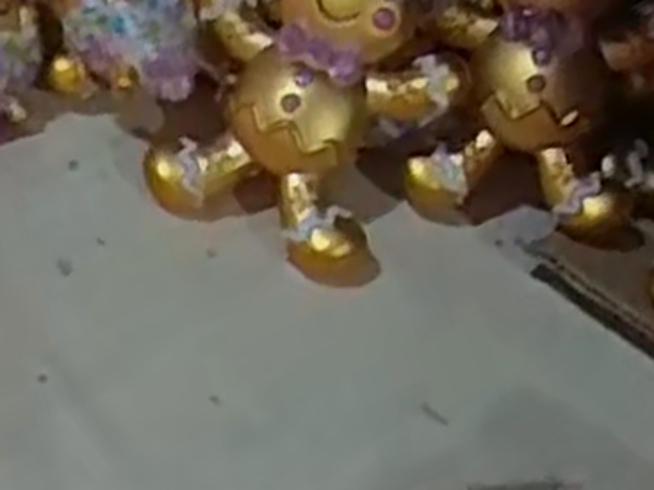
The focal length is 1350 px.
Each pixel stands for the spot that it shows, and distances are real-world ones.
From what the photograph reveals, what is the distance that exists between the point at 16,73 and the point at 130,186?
54 mm

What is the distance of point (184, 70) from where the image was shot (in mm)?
435

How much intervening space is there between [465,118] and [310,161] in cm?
6.0

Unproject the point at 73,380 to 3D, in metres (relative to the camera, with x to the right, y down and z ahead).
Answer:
(-0.074, 0.039, 0.389)

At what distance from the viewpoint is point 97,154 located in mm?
460

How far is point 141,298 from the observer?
0.413 m

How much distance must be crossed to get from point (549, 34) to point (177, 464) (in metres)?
0.187

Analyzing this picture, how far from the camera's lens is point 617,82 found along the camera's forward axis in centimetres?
46.9

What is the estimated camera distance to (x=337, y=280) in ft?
1.434

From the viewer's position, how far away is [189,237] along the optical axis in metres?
0.435

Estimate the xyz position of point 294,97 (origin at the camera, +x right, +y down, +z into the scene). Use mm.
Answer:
(-10, -47, 426)

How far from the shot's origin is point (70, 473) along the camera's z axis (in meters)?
0.368

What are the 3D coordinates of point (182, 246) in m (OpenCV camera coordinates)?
(-0.046, 0.001, 0.431)

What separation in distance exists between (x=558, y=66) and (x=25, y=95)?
0.583 ft

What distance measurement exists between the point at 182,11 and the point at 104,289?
9.4cm

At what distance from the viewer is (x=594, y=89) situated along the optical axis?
17.86 inches

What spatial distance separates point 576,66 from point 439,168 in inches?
2.17

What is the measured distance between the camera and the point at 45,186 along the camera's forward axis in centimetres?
44.4
